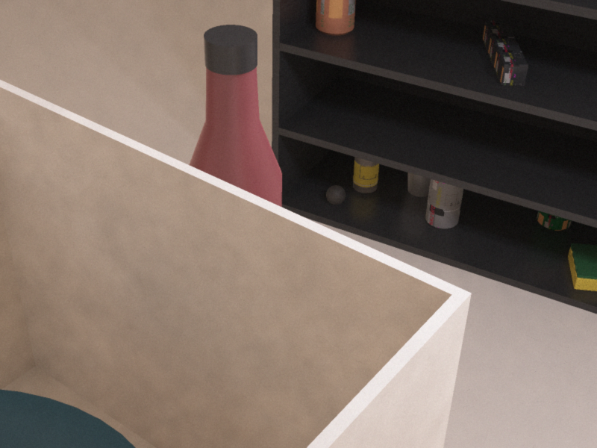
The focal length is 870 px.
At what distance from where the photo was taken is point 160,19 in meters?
2.604

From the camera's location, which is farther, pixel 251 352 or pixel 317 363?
pixel 251 352

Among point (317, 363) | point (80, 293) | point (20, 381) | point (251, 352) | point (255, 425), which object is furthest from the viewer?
point (20, 381)

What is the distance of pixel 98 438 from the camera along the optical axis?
1.448 feet

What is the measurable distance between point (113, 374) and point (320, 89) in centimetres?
136.2

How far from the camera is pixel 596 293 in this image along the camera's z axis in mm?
1594

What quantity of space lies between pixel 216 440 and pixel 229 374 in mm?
60

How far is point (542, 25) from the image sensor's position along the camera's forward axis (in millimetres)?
1619

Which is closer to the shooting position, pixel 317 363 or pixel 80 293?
pixel 317 363

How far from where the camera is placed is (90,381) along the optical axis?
0.551m

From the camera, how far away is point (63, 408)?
1.494 feet

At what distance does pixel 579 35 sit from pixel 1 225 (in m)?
1.324

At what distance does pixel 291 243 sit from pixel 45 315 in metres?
0.240

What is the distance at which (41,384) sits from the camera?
0.579 metres

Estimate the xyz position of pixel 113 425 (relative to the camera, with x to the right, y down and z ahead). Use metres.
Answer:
(-0.117, 0.127, 0.552)

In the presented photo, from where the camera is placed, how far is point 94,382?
54.9 cm

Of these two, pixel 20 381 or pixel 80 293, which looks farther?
pixel 20 381

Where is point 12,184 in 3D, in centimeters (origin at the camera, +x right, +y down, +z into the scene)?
(-16.2, -2.3, 49.4)

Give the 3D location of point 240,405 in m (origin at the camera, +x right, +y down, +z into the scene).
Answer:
(-0.030, 0.095, 0.455)

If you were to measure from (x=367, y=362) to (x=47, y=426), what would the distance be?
0.587 ft

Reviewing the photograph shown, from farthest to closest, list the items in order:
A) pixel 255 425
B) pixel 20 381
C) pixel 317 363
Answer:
1. pixel 20 381
2. pixel 255 425
3. pixel 317 363

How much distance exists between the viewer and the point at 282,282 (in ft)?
1.266

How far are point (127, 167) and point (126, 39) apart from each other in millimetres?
2158
